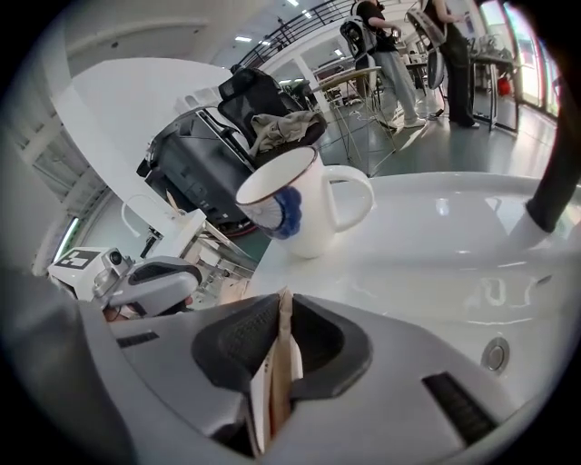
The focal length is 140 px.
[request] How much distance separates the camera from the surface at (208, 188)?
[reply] approx. 0.940 m
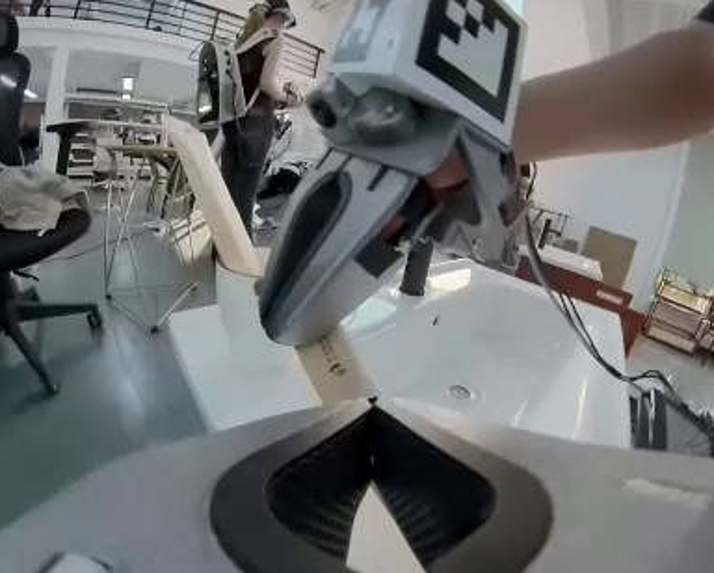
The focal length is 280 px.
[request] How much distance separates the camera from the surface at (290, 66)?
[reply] approx. 5.016 m
